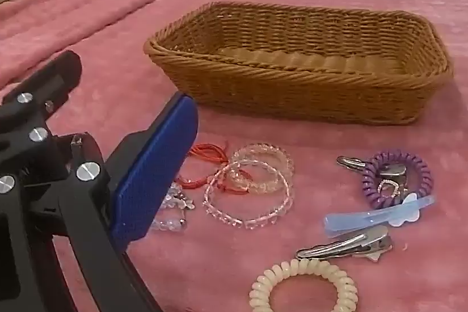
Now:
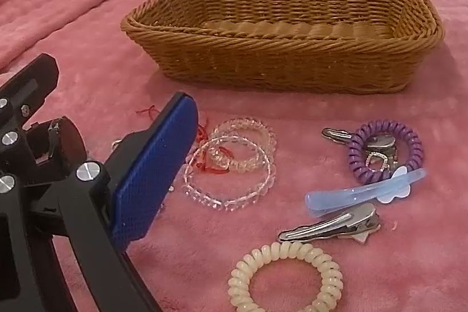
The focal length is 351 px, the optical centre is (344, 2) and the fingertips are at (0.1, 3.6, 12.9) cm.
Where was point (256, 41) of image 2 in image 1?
[277, 72]
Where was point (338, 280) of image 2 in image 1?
[353, 294]
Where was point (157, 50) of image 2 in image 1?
[178, 74]
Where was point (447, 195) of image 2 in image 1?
[454, 220]
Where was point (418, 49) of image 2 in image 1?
[430, 85]
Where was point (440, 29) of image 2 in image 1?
[450, 67]
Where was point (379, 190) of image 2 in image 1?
[391, 214]
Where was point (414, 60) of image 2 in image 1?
[425, 95]
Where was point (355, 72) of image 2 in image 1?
[369, 105]
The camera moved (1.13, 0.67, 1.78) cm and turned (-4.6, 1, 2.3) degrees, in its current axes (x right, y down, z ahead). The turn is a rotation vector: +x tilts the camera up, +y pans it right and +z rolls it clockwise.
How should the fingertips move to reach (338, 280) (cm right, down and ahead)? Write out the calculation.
Same point in image 1: (353, 294)
Lens distortion: too large to triangulate
Estimated depth ≈ 12.9 cm
Right of the camera ≈ -0.3 cm
Down from the camera ≈ 13.4 cm
From the fingertips = (right, down, depth) - fingertips = (-0.3, 13.4, 12.9) - (0.1, 3.6, 12.9) = (-0.4, 9.8, 0.0) cm
Is that point where the fingertips would close? no
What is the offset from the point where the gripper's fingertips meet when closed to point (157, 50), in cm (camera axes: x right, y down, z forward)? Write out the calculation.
Same point in image 1: (178, 74)
Lens distortion: too large to triangulate
Estimated depth ≈ 27.5 cm
Right of the camera ≈ -16.4 cm
Down from the camera ≈ 4.3 cm
From the fingertips = (right, down, depth) - fingertips = (-16.4, 4.3, 27.5) - (0.1, 3.6, 12.9) = (-16.5, 0.7, 14.6) cm
Is that point where the fingertips would close? no
